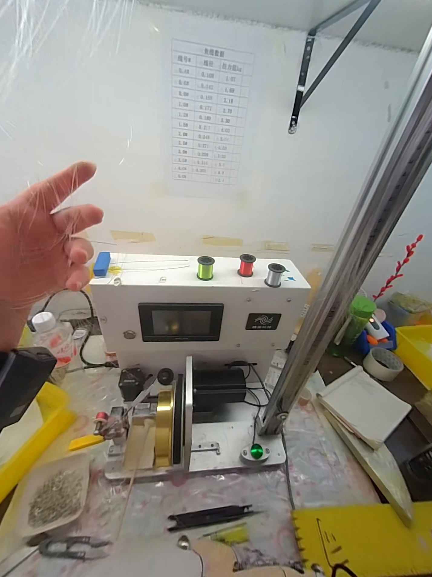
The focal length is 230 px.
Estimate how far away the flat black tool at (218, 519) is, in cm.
39.8
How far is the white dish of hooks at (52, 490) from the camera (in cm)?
40.0
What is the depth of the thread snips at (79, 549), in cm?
35.6
